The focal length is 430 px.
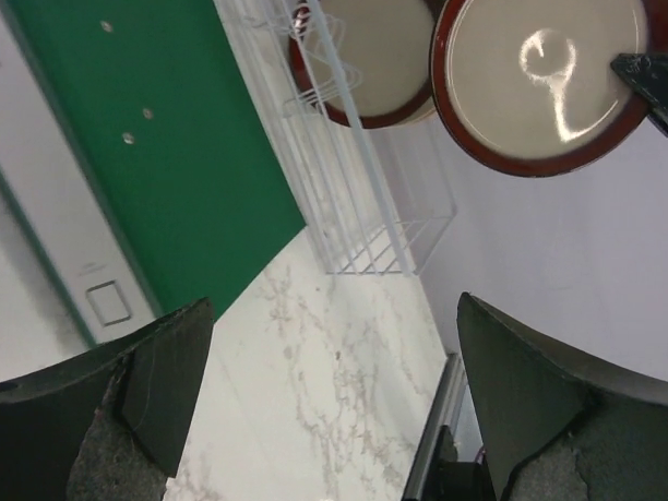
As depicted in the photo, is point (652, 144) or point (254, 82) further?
point (652, 144)

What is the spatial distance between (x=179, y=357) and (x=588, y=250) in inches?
31.71

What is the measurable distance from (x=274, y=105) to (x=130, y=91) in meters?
0.277

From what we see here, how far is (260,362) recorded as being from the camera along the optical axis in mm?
393

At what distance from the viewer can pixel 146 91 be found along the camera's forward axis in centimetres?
26.9

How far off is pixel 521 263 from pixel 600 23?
0.520 m

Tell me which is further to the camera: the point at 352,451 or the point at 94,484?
the point at 352,451

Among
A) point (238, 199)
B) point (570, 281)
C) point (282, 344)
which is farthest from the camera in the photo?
point (570, 281)

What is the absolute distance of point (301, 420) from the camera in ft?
1.391

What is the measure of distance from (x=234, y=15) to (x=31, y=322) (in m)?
0.394

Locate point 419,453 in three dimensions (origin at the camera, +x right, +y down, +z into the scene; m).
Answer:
(0.129, 0.307, 0.641)

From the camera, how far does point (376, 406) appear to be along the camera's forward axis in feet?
1.839

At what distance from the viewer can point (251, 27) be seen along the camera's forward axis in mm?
505

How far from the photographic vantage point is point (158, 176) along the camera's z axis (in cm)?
25.3

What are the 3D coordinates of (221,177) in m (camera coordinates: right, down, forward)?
(-0.087, -0.056, 0.331)

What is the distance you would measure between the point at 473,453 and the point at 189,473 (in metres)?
0.713

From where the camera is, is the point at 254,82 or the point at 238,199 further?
the point at 254,82

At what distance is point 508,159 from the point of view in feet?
1.267

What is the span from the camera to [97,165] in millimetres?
215

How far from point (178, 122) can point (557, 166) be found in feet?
1.045

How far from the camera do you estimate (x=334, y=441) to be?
0.464 meters

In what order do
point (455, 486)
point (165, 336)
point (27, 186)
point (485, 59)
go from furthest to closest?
point (455, 486)
point (485, 59)
point (27, 186)
point (165, 336)

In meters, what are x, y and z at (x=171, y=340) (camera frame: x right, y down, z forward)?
(-0.043, 0.024, 0.114)
